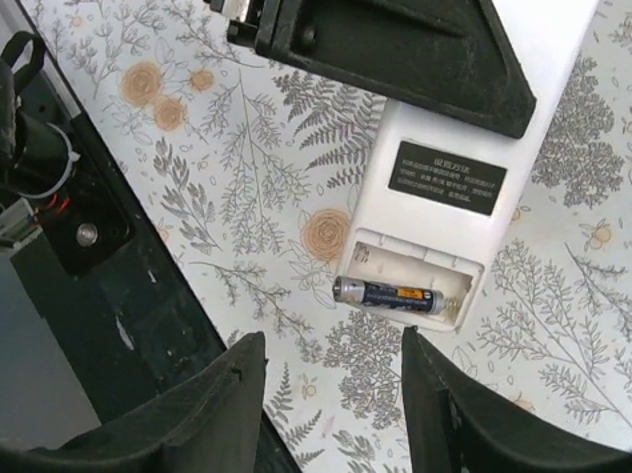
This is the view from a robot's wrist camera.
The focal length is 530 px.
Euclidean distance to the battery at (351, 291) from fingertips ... 42 mm
